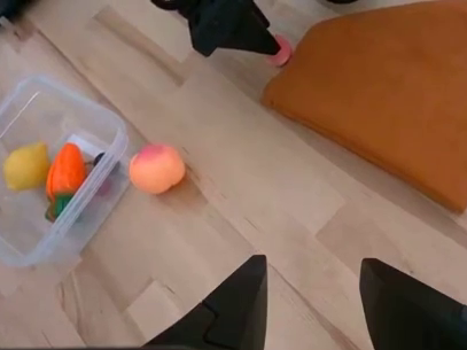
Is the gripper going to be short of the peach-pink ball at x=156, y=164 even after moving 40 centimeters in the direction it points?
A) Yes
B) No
B
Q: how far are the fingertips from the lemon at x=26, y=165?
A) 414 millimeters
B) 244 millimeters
A
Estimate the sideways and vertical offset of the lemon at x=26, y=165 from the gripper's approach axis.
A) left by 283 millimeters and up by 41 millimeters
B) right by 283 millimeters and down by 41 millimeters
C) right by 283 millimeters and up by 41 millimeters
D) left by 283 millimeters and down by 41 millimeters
D
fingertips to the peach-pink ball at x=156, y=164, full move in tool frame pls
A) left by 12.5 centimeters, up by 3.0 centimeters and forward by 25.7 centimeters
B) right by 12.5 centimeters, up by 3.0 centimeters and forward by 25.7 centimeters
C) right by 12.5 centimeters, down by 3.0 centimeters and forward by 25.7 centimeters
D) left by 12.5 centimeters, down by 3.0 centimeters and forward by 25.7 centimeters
D
